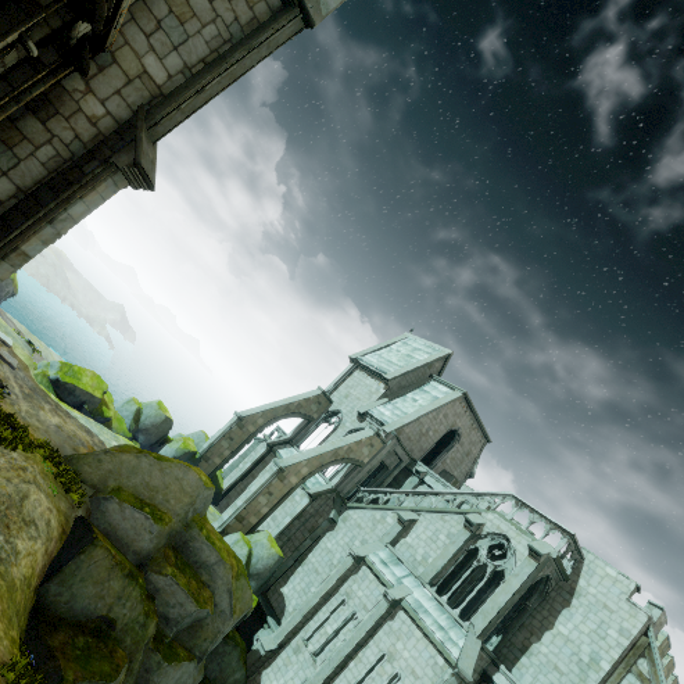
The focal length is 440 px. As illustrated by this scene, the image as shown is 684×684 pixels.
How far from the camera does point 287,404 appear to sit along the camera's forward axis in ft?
108

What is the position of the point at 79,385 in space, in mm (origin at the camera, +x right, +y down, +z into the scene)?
(-14509, 2427, 23427)

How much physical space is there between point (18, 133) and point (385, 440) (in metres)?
25.2

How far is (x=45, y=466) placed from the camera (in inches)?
547

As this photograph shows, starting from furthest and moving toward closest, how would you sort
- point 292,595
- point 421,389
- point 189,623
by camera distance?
point 421,389 → point 292,595 → point 189,623

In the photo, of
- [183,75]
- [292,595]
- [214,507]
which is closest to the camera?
[183,75]

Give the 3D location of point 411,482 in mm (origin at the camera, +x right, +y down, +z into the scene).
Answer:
(4607, 9599, 30221)

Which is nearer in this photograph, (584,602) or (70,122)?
(70,122)

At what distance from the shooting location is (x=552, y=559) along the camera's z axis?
2112cm

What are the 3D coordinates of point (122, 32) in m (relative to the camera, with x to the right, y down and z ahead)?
(-4.68, -6.53, 9.34)

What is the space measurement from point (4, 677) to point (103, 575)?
4.90 meters

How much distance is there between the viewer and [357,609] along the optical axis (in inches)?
878

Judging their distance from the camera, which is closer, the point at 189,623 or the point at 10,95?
the point at 10,95

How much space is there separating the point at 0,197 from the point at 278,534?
2386 centimetres

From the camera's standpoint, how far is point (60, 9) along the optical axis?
5.80 m

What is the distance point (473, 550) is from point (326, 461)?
9.70 meters

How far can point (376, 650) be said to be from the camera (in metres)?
20.6

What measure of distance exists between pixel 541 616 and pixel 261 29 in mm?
26250

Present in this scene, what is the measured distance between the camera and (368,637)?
69.0 ft

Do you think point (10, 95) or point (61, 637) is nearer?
point (10, 95)

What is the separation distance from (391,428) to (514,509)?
9.04m

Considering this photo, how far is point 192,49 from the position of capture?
1011cm

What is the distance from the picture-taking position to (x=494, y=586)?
26.6 meters
